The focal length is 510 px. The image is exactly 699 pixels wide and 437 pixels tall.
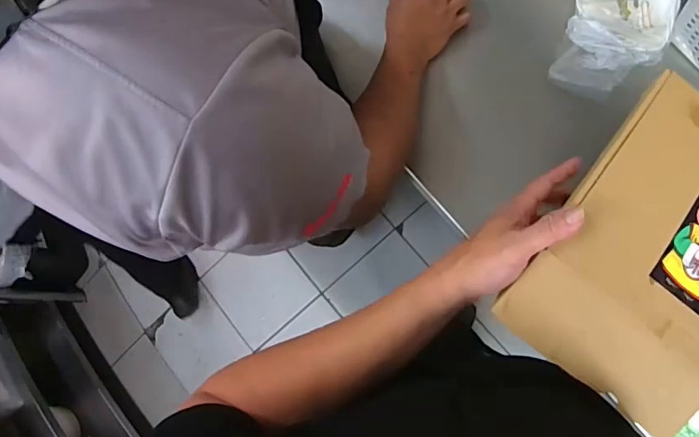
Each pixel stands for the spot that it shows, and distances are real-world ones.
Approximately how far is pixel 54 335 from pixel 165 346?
1.408 ft

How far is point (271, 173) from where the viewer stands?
1.224 ft

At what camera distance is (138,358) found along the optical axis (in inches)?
69.03

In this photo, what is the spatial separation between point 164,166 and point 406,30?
444mm

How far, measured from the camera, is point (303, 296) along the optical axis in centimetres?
163.5

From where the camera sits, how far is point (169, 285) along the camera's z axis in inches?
61.32

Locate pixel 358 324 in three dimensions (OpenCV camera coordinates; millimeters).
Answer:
(6, 88, 418)

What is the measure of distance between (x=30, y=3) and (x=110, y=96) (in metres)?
0.09

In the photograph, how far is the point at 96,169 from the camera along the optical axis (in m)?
0.32

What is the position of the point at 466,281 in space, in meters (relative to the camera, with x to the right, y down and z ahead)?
(0.091, 0.050, 0.391)

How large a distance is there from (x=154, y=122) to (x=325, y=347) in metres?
0.23

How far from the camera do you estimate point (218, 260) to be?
1.73 metres

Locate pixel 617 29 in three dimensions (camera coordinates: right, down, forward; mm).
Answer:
(376, -269, 618)

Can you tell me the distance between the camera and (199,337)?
1.70 meters

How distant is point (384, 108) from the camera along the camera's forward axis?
0.56 metres

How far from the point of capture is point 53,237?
1.69 metres
